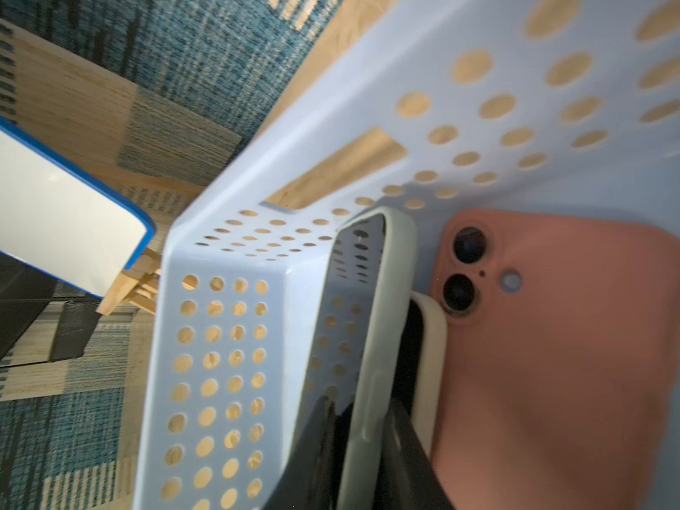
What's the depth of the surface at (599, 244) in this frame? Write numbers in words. eight centimetres
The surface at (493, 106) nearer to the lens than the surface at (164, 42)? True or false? true
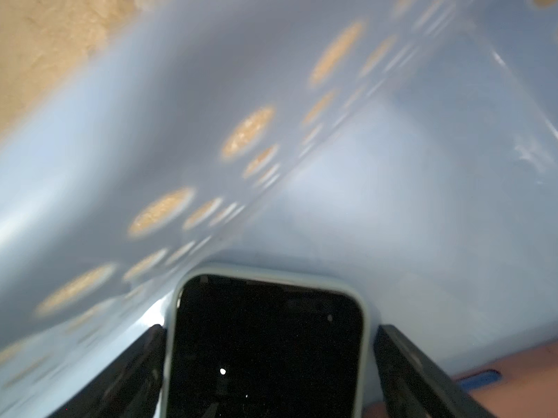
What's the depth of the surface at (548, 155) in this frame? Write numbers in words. ten centimetres
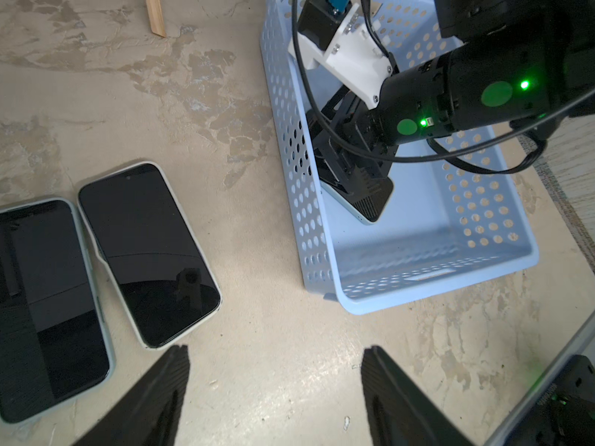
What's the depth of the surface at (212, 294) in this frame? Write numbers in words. twenty-two centimetres
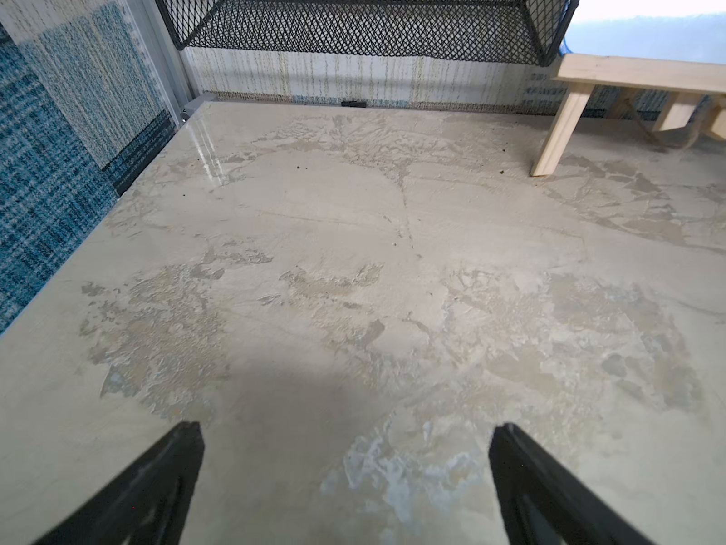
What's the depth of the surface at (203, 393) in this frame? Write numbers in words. sixteen centimetres
